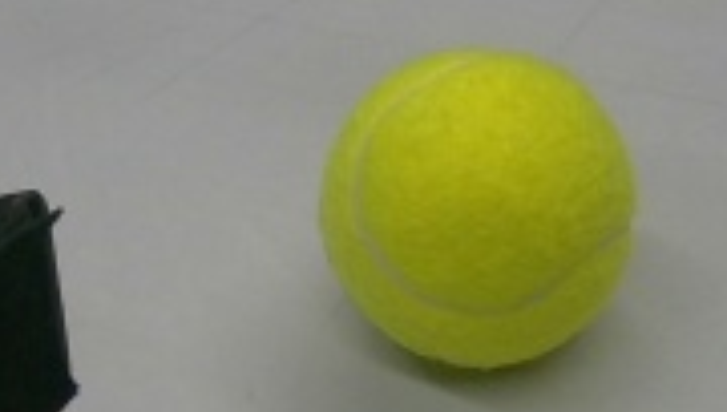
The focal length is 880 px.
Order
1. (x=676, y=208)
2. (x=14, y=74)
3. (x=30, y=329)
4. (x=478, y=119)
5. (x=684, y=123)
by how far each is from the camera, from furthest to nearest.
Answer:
(x=14, y=74)
(x=684, y=123)
(x=676, y=208)
(x=478, y=119)
(x=30, y=329)

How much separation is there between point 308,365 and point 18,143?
0.145 meters

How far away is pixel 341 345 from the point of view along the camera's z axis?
0.205 meters

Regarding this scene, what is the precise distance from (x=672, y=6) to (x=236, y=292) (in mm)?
218

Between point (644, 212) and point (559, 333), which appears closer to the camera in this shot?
point (559, 333)

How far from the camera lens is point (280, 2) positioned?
0.368 meters

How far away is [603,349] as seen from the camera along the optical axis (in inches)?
7.77

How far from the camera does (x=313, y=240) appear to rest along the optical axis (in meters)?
0.238

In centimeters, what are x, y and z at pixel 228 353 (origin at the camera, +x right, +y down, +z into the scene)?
(-3.1, 3.4, 20.7)

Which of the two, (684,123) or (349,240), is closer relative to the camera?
(349,240)

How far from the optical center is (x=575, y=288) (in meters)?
0.164

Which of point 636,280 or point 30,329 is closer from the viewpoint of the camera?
point 30,329

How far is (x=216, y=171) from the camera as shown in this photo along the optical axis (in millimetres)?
269

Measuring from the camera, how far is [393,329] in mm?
177

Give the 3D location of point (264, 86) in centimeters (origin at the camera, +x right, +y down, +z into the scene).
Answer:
(-3.4, -4.2, 30.9)

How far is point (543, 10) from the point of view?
1.126 feet

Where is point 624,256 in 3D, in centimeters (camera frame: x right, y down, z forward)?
(5.2, 1.0, 17.3)

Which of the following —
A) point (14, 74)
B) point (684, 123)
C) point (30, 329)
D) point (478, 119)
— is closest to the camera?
point (30, 329)

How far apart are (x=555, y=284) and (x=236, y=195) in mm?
122

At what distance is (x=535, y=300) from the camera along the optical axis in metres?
0.161

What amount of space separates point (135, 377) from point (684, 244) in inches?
5.51

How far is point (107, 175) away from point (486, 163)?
15.4 cm
